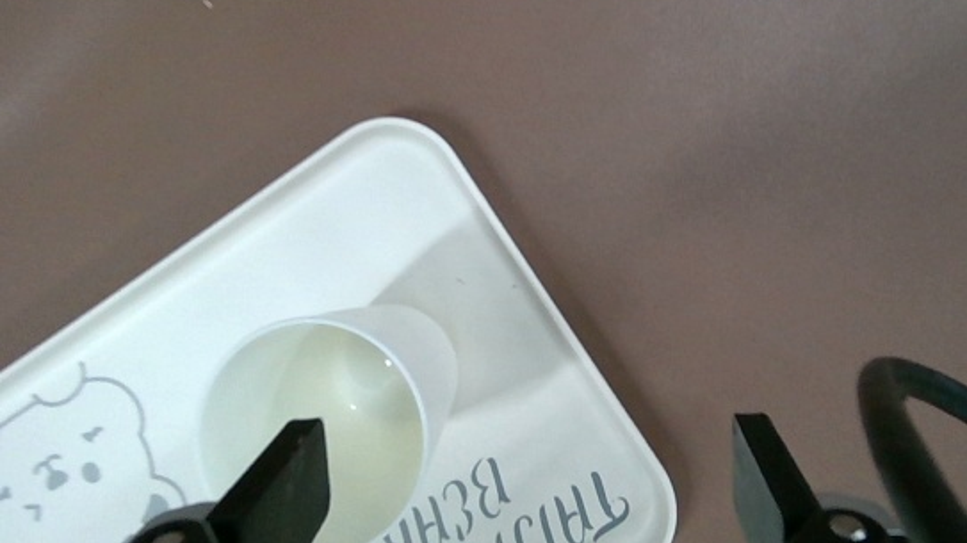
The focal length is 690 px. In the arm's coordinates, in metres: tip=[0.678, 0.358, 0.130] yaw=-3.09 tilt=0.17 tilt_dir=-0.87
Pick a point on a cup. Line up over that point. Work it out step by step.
Cup: at (369, 369)
Spot straight below the gripper: (577, 320)
Gap right in the image ≈ -0.089 m
Gap up in the image ≈ -0.020 m
Image right, in the arm's axes = (cos(yaw), sin(yaw)) = (cos(-3.09), sin(-3.09)) = (-0.999, -0.052)
Image up, in the arm's axes = (-sin(yaw), cos(yaw)) = (0.052, -0.999)
Move = gap right · image right + gap up · image up = -0.089 · (-0.999, -0.052) + (-0.020) · (0.052, -0.999) = (0.088, 0.025) m
New position = tip + move = (0.678, 0.358) + (0.088, 0.025) = (0.766, 0.383) m
Length of the move = √(0.088² + 0.025²) = 0.091 m
Lined up before the move (within 0.02 m)? 0.091 ≥ 0.02, so no
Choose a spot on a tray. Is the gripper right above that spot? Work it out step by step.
Tray: at (547, 501)
Spot straight below the gripper: (577, 320)
Gap right in the image ≈ -0.014 m
Gap up in the image ≈ -0.076 m
Image right, in the arm's axes = (cos(yaw), sin(yaw)) = (cos(-3.09), sin(-3.09)) = (-0.999, -0.052)
Image up, in the arm's axes = (-sin(yaw), cos(yaw)) = (0.052, -0.999)
Move = gap right · image right + gap up · image up = -0.014 · (-0.999, -0.052) + (-0.076) · (0.052, -0.999) = (0.010, 0.077) m
New position = tip + move = (0.678, 0.358) + (0.010, 0.077) = (0.688, 0.435) m
Length of the move = √(0.010² + 0.077²) = 0.078 m
Lined up (within 0.02 m)? 0.078 ≥ 0.02, so no
